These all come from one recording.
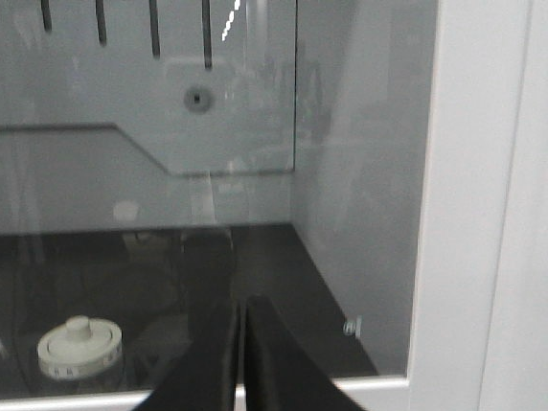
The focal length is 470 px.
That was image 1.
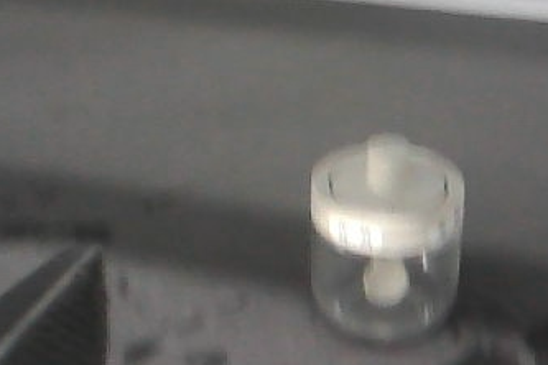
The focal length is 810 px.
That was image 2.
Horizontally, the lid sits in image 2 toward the right.
